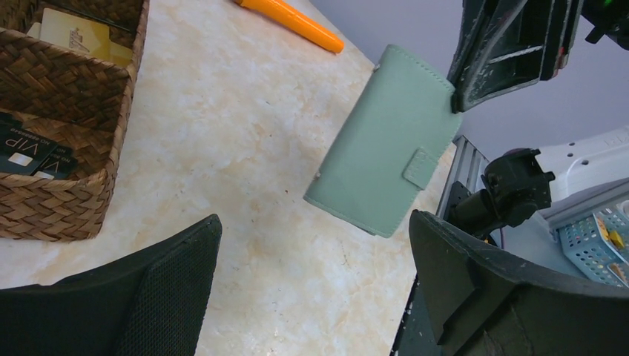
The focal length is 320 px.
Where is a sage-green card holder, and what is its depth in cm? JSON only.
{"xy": [400, 126], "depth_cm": 19.3}
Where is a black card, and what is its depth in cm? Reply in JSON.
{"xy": [27, 147], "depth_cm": 23.7}
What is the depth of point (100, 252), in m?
0.238
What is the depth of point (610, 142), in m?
0.410
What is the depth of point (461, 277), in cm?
9.8
